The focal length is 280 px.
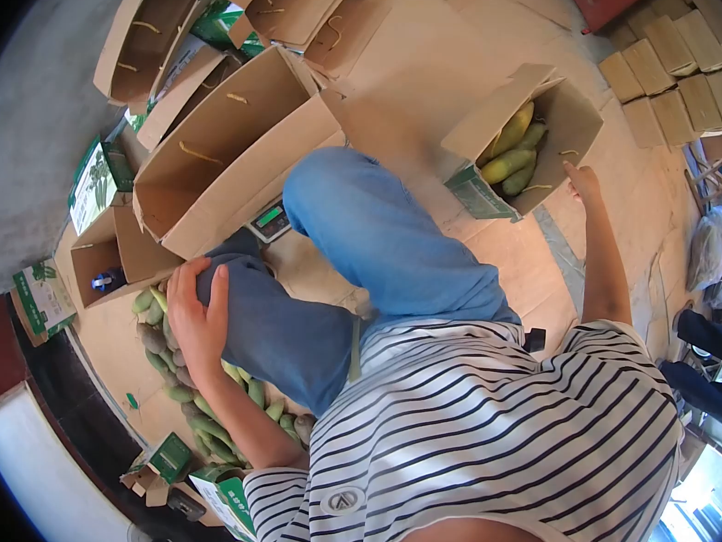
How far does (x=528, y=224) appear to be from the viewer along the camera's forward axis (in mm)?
707

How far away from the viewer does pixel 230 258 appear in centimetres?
33.7

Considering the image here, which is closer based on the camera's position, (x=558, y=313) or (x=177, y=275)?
(x=177, y=275)

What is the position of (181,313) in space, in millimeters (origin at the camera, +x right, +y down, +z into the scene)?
(-195, 47, 260)

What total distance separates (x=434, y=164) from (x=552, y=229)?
0.413 m

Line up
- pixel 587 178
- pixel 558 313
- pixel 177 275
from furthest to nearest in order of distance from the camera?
pixel 558 313
pixel 587 178
pixel 177 275

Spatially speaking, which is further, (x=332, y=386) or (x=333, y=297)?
(x=333, y=297)

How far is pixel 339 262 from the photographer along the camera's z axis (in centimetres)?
36.5

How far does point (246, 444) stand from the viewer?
29.4 cm

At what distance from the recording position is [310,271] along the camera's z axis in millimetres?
767

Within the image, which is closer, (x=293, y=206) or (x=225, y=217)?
(x=293, y=206)

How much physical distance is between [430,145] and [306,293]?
0.529 metres

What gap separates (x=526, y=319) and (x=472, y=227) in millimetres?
317

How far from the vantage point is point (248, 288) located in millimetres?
323

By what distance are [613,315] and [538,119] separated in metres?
0.559

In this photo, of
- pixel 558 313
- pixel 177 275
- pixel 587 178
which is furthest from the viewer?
pixel 558 313

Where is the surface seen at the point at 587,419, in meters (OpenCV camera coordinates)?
(0.154, 0.106, 0.128)

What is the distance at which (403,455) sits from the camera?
0.653ft

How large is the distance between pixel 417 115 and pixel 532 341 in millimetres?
651

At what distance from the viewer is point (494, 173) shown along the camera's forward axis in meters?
0.538

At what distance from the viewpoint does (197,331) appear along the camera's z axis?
0.860 feet

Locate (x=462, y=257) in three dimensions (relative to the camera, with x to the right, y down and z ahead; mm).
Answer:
(147, -20, 395)

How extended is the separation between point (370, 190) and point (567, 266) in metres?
0.765
